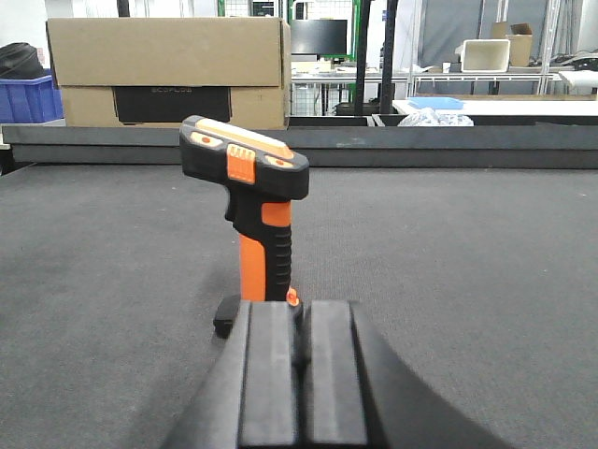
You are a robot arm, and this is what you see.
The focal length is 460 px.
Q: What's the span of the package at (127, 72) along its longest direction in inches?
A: Approximately 18.9 inches.
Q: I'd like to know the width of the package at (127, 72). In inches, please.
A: Approximately 8.2 inches.
